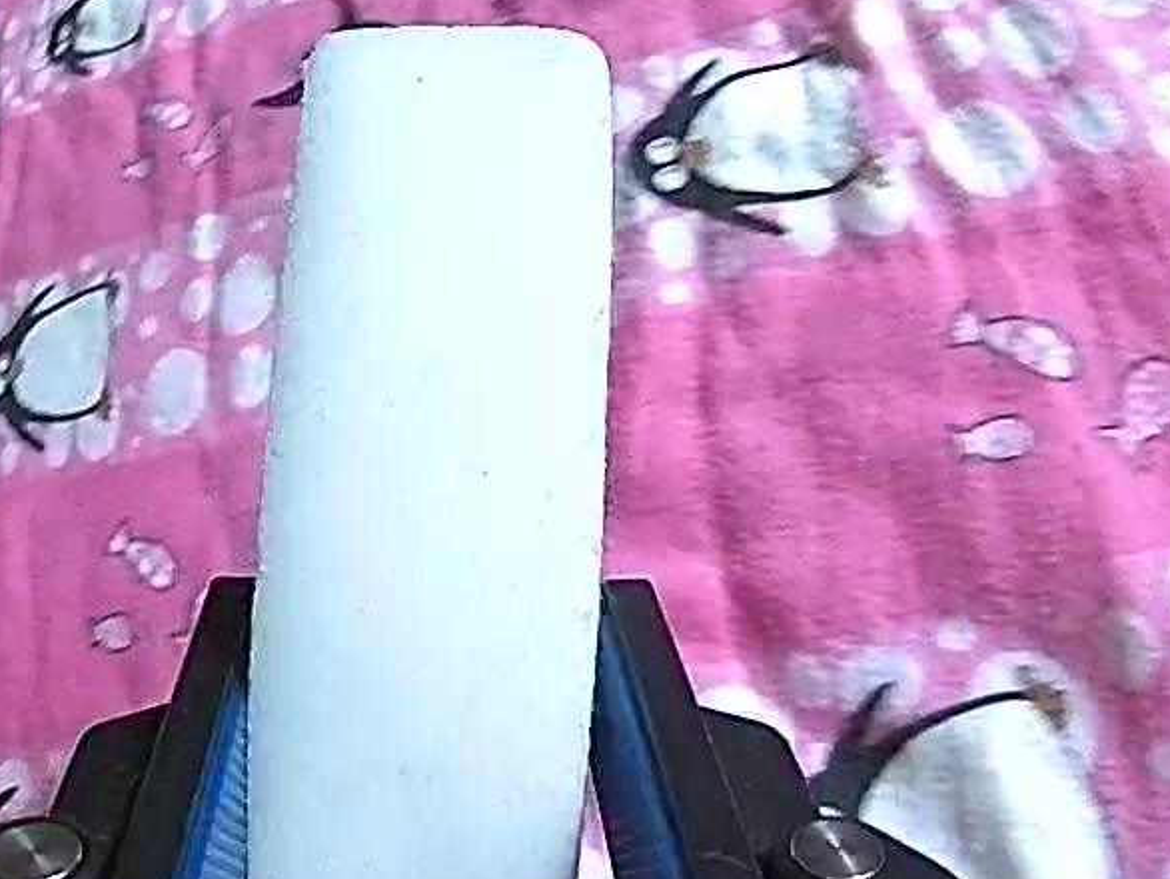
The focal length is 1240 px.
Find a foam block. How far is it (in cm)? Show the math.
Location: (434, 454)
Endpoints: (264, 493), (602, 518)
Size in pixels = √((602 − 264)² + (518 − 493)²) = 339 px
Physical size ≈ 2.9 cm
Distance from the camera = focal length × physical size / size in pixels = 1240 × 2.9 / 339 = 10.6 cm
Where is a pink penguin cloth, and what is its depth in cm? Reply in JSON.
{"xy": [1033, 344], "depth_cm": 18.8}
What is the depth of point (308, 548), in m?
0.10
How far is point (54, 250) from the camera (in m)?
0.35
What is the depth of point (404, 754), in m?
0.10
